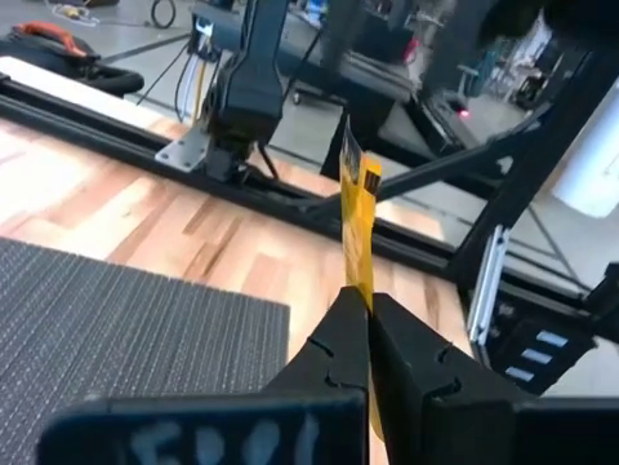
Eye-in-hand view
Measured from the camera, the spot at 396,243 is 589 millimeters away.
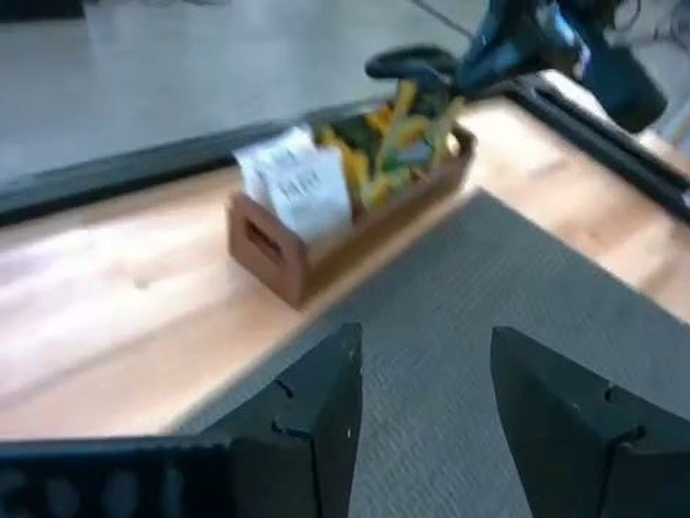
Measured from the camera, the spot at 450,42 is 3115 millimeters away.
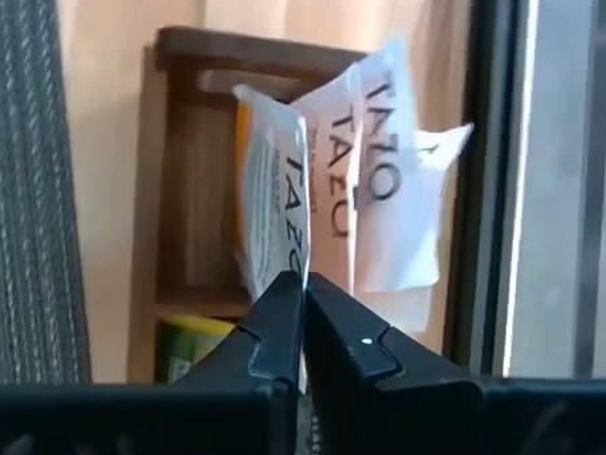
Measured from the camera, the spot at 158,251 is 173 millimeters away.
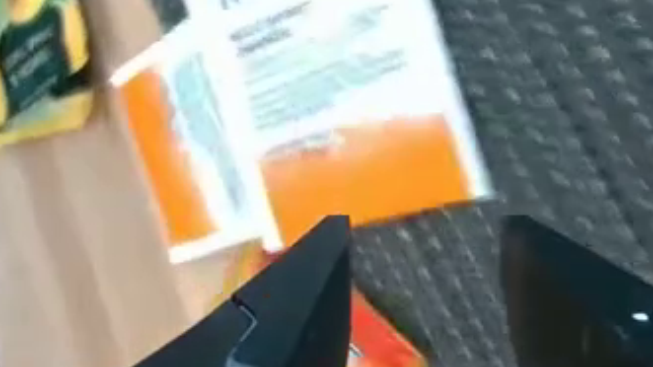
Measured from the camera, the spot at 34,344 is 283 millimeters away.
